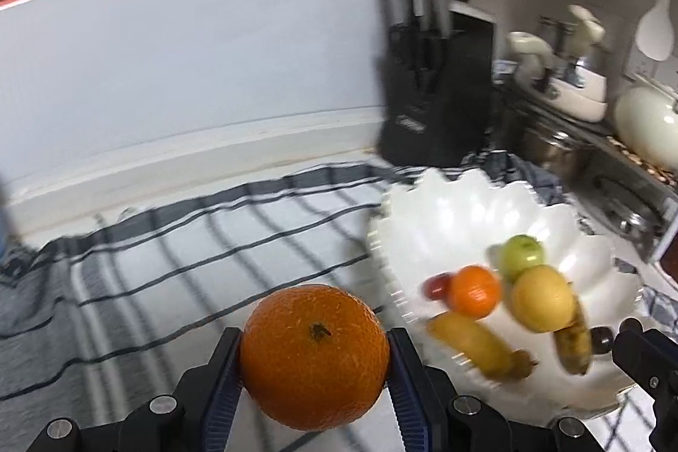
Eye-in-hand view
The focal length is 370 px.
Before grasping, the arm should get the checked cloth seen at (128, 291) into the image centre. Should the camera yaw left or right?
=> left
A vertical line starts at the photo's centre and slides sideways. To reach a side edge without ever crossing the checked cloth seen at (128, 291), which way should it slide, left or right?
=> right
